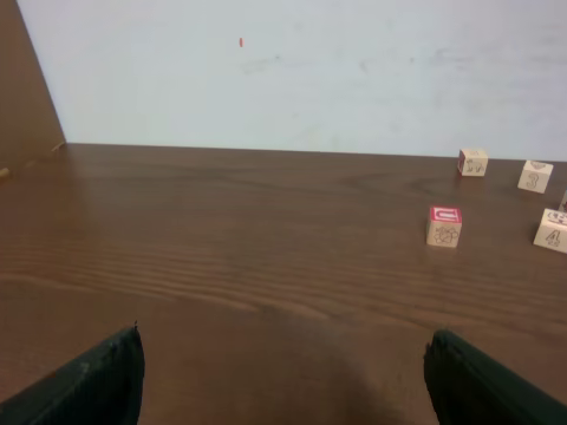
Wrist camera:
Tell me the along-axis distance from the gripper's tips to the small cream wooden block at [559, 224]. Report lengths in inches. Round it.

10 in

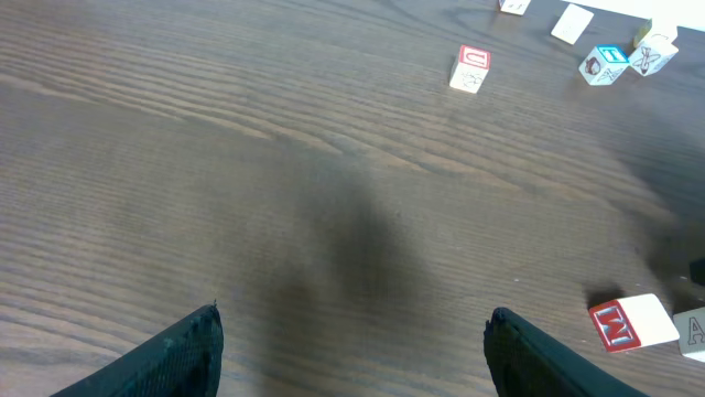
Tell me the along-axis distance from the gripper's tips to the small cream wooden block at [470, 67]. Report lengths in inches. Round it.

12 in

